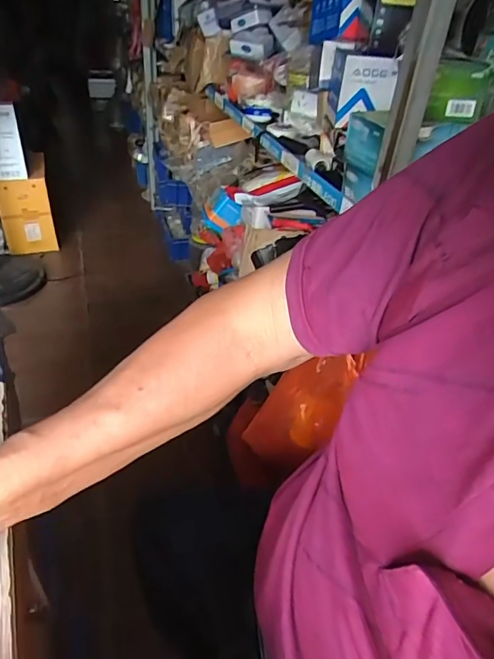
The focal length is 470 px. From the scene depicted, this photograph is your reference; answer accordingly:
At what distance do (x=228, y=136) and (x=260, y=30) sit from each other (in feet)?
1.096

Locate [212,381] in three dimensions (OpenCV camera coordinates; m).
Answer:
(-0.026, 0.039, 0.356)

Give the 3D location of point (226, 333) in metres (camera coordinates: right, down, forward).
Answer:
(-0.016, 0.003, 0.358)

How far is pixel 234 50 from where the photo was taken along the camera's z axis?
48.39 inches

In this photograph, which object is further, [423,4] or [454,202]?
[423,4]

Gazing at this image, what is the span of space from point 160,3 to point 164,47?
1.101 feet

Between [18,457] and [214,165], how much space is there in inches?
50.81

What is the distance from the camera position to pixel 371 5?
0.681 meters

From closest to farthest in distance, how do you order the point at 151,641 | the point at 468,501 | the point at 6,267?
the point at 468,501 → the point at 151,641 → the point at 6,267

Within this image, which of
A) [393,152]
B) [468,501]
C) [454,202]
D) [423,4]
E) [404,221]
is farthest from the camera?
[393,152]

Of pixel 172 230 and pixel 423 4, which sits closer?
pixel 423 4

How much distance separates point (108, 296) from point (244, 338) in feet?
5.589

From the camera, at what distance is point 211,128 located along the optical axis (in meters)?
1.496

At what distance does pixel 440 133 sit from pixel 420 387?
480 millimetres

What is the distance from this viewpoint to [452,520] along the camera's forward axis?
224mm

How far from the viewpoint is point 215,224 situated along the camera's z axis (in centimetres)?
132.7

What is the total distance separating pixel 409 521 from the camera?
0.247 metres

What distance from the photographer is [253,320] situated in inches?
14.18

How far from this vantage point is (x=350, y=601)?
0.915 ft

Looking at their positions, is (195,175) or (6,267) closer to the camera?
(195,175)

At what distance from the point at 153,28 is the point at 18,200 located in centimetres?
100.3

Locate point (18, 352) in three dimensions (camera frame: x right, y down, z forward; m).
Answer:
(-0.748, 0.074, 1.532)

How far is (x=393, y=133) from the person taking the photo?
0.568m
